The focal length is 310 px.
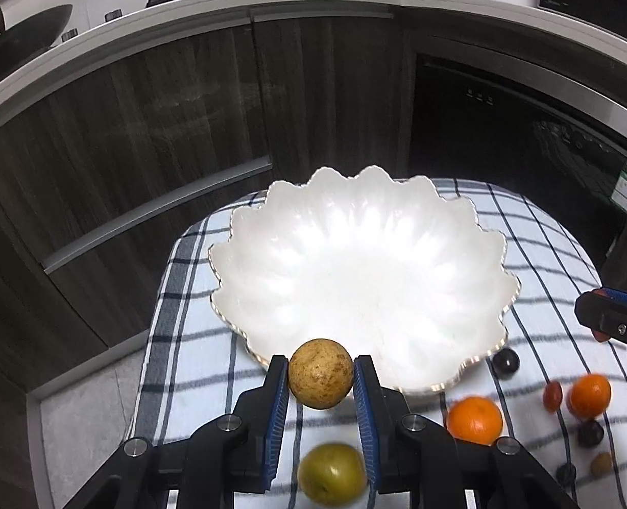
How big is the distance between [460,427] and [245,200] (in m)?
0.41

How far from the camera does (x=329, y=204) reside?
0.38m

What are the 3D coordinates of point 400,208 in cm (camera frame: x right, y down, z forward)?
(10.5, -5.7, 37.0)

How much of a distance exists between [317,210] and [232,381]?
0.22 metres

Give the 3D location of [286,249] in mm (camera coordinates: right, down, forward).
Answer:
(-30, -6, 352)

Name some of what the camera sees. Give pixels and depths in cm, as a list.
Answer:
- round tan speckled fruit [320, 379]: 10.1 cm
- green apple [332, 474]: 16.0 cm
- checked cloth [549, 254]: 33.9 cm
- white scalloped bowl [360, 274]: 33.6 cm

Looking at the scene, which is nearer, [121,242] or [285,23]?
[285,23]

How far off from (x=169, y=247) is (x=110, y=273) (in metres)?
0.16

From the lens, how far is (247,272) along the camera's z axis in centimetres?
30.6

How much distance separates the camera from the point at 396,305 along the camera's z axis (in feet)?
0.99

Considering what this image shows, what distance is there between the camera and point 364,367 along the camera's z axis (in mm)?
105

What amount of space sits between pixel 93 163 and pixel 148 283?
33.5cm

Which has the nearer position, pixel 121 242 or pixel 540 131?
pixel 540 131

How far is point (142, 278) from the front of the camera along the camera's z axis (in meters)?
0.68

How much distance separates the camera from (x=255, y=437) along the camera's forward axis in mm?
68

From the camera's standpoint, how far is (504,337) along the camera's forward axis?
0.19m

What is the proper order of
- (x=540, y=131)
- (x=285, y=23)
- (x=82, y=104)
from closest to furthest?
(x=82, y=104) → (x=540, y=131) → (x=285, y=23)

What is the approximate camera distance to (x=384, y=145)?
0.84m
